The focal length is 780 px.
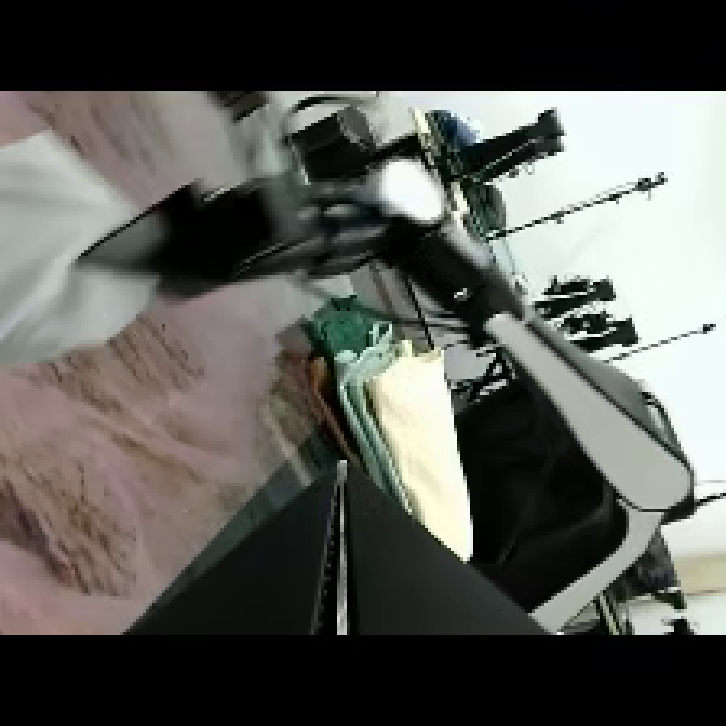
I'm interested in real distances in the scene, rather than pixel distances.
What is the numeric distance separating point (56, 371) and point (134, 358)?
0.105 meters

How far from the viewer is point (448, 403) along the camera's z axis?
1.053 m

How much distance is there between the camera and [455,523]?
104.0cm

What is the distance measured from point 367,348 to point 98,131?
42.6cm

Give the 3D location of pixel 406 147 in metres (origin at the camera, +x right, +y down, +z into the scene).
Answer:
(0.233, -0.772, 2.631)

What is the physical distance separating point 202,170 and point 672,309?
4136mm

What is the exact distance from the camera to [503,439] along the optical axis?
1800mm

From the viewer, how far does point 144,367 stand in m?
0.684

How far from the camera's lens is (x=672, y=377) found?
457.2 centimetres

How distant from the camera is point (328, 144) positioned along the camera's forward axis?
2.731 metres

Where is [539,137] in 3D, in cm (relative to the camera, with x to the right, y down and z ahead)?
(65.1, -76.9, 251.1)

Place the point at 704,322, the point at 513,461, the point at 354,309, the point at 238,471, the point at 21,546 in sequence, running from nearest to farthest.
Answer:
the point at 21,546 → the point at 238,471 → the point at 354,309 → the point at 513,461 → the point at 704,322

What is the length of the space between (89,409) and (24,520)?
0.117 meters

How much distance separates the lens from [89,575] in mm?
540

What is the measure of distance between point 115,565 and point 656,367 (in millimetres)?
4501

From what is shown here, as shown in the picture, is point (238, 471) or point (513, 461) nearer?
point (238, 471)

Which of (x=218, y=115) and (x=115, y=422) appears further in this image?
(x=218, y=115)

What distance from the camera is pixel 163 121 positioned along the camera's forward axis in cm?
88.7

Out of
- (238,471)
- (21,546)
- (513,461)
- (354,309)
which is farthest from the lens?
(513,461)

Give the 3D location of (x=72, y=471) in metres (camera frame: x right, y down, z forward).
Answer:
(-0.190, 0.069, 0.558)

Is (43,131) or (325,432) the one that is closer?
(43,131)

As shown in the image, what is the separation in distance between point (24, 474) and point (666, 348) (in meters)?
4.563

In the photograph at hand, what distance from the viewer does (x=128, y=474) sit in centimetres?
61.4
